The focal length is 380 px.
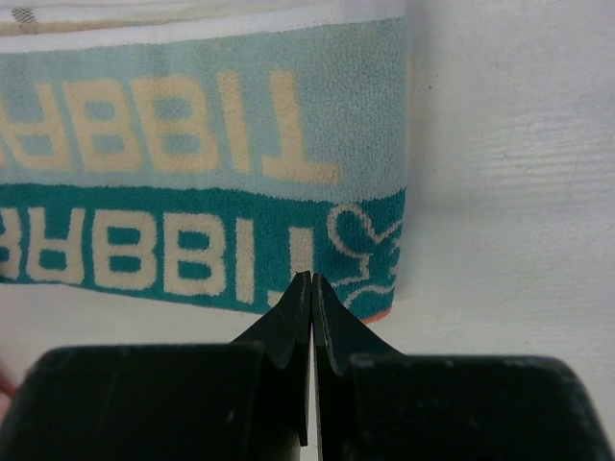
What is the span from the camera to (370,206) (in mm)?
155

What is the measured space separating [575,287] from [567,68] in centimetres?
9.6

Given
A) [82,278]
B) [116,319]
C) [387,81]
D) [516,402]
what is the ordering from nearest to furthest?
[516,402] < [387,81] < [82,278] < [116,319]

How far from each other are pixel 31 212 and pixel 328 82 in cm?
17.7

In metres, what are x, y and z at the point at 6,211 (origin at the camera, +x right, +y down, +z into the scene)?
(-0.170, -0.014, 0.205)

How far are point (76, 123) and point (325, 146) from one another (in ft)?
0.389

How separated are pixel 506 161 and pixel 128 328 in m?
0.257

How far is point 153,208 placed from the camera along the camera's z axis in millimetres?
186

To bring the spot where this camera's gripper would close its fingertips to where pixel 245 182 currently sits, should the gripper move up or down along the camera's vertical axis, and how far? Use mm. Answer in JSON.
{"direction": "up", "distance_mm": 42}

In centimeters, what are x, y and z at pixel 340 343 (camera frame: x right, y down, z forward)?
(0.5, 2.3, 8.0)

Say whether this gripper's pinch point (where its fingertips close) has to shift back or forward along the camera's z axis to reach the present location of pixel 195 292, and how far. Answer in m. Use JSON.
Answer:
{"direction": "forward", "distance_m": 0.041}

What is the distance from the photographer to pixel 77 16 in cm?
16.8

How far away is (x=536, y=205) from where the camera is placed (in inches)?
6.16

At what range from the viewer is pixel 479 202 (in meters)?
0.162

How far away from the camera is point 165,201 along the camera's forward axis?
0.183 metres

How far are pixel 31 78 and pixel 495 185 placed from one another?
21.1cm

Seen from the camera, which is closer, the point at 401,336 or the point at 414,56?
the point at 414,56

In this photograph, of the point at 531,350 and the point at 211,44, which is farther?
the point at 531,350

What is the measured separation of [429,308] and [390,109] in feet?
0.343

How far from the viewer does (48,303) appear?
0.276 meters

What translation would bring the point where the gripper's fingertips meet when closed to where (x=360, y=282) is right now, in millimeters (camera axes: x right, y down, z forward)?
(22, 3, 20)

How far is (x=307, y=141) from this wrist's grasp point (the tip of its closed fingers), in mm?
55

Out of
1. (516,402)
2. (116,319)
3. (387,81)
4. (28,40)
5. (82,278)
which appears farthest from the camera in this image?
(116,319)

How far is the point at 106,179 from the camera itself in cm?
18.8

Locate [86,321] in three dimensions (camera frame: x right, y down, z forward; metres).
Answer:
(-0.168, 0.062, 0.274)

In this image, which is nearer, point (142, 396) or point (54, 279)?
point (142, 396)

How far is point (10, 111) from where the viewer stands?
0.180m
